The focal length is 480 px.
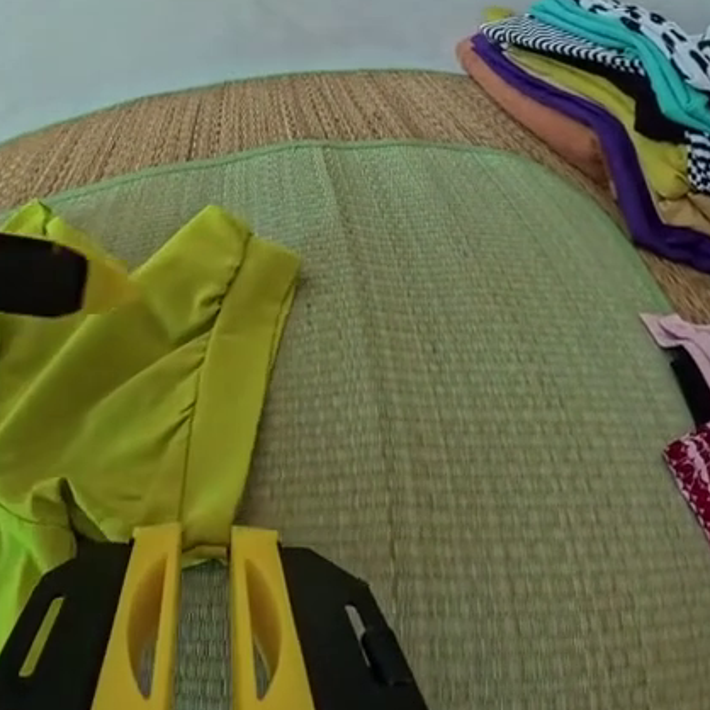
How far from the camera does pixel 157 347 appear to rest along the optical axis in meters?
0.23

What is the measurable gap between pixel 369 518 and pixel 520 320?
0.481ft

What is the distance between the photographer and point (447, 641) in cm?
14.8

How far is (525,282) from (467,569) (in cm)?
18.2

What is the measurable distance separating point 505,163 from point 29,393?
0.40m

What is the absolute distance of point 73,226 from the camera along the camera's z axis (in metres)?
0.36

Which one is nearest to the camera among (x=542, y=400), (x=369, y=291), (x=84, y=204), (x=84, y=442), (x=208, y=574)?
(x=208, y=574)

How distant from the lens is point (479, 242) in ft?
1.04

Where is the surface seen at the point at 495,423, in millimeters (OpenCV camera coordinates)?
(63, 27, 217)

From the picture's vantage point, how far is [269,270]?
0.27 m

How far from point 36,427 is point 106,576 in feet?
0.50

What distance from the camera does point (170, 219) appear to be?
348 millimetres

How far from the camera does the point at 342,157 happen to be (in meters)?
0.41

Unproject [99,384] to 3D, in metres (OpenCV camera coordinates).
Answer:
(-0.124, 0.008, 0.215)

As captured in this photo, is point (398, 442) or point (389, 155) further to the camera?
point (389, 155)

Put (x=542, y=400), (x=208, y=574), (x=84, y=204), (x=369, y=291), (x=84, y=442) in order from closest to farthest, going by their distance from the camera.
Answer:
(x=208, y=574) < (x=84, y=442) < (x=542, y=400) < (x=369, y=291) < (x=84, y=204)

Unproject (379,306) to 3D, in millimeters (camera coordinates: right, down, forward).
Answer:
(13, -26, 267)

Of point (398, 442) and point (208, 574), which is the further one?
point (398, 442)

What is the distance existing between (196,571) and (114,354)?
123 mm

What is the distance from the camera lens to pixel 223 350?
228 millimetres

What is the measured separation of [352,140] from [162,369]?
12.38 inches

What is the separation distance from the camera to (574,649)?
0.491 ft

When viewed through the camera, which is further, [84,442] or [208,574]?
[84,442]
